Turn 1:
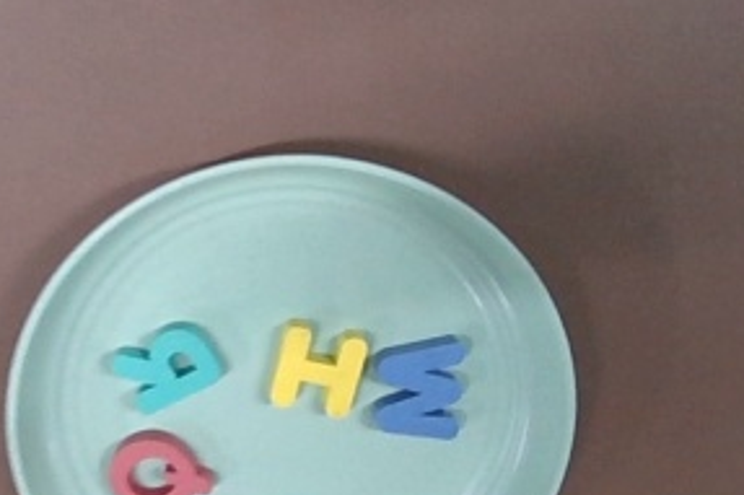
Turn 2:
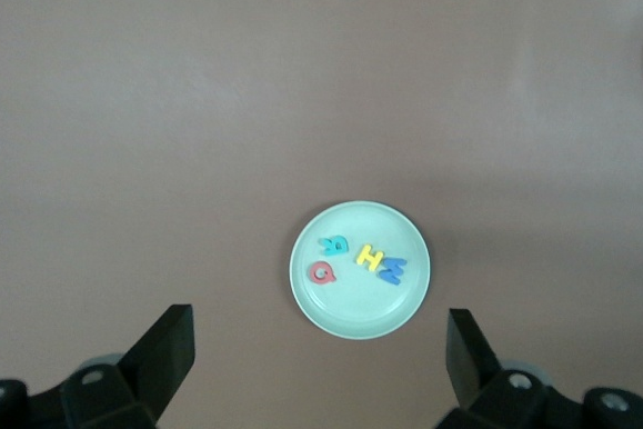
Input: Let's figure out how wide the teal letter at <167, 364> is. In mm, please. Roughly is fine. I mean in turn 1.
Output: 31 millimetres.
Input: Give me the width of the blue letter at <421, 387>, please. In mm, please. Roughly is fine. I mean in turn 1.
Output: 31 millimetres.
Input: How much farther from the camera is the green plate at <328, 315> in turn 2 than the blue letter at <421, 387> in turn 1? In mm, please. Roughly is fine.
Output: 259 millimetres.
